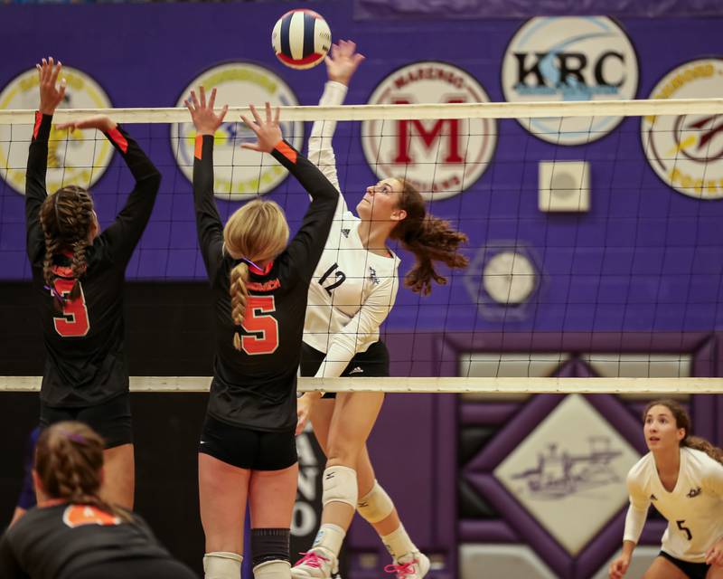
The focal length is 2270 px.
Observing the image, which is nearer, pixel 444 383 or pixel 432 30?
pixel 444 383

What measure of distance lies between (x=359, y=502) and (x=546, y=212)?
506 cm

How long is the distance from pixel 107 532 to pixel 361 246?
16.1ft

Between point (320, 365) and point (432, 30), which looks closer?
point (320, 365)

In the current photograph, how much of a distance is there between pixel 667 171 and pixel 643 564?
272 cm

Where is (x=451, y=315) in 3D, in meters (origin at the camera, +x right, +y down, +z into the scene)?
(0.64, 0.18, 16.05)

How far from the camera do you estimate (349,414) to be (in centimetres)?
1048

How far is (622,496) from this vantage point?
15703mm

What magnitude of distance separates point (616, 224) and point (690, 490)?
387 cm

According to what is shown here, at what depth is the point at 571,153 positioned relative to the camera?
15844 mm

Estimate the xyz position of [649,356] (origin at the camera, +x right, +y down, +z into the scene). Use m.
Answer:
(1.96, 0.46, 15.43)

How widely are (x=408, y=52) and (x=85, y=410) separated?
23.9ft

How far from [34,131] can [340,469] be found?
81.4 inches

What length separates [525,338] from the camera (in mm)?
15578

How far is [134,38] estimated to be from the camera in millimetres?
16375

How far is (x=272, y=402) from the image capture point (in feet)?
28.4

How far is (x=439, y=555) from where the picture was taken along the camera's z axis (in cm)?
1575

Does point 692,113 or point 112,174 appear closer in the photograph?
point 692,113

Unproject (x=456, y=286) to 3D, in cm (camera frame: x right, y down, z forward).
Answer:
(67, -2, 1599)

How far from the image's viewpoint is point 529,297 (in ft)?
52.0

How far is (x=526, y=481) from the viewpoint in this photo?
623 inches
